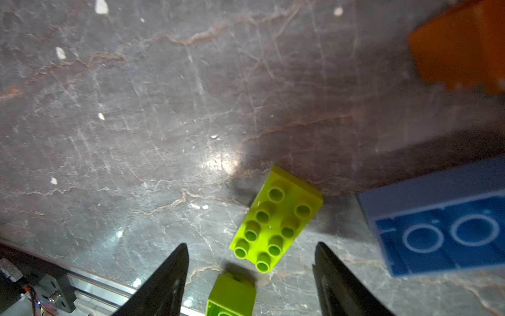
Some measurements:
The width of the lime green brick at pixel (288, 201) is 2.9 cm.
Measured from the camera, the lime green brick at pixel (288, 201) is 9.6 cm away.
